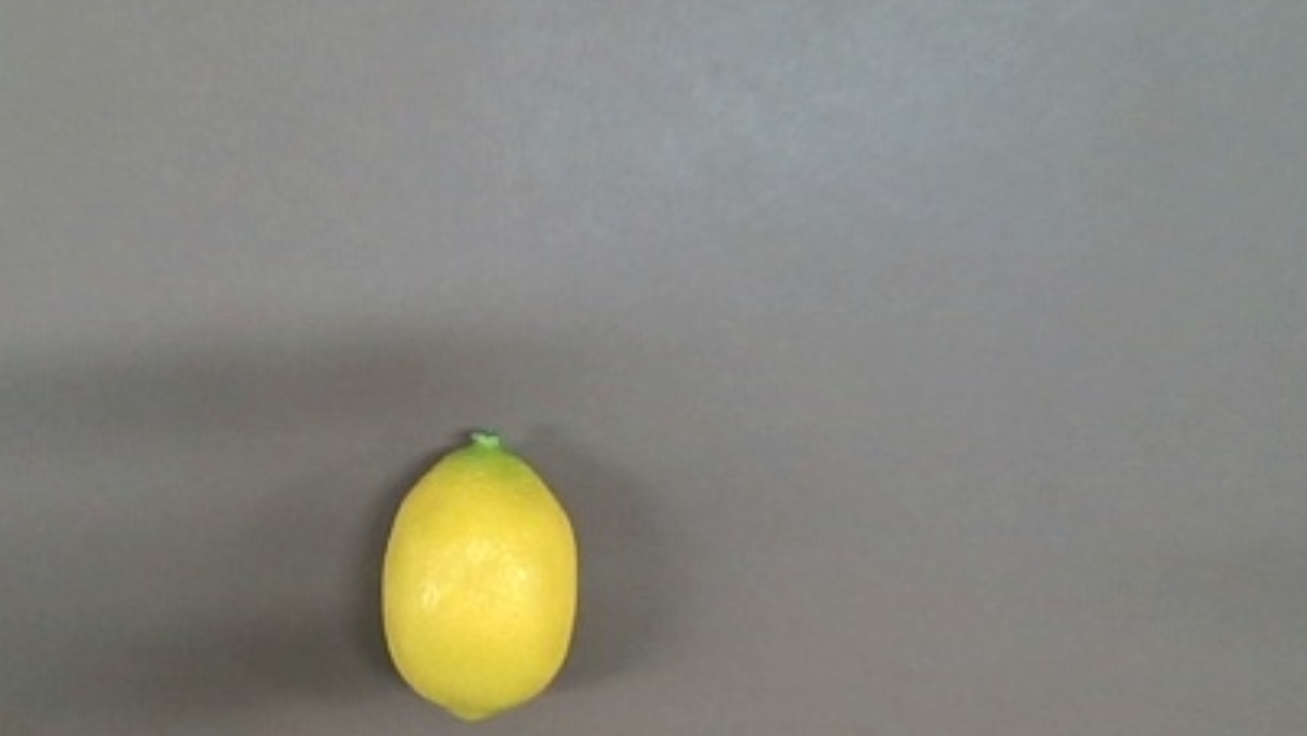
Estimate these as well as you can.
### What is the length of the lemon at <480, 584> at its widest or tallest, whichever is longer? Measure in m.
0.091

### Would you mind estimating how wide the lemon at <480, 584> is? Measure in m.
0.062

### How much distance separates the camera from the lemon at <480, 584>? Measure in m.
0.375

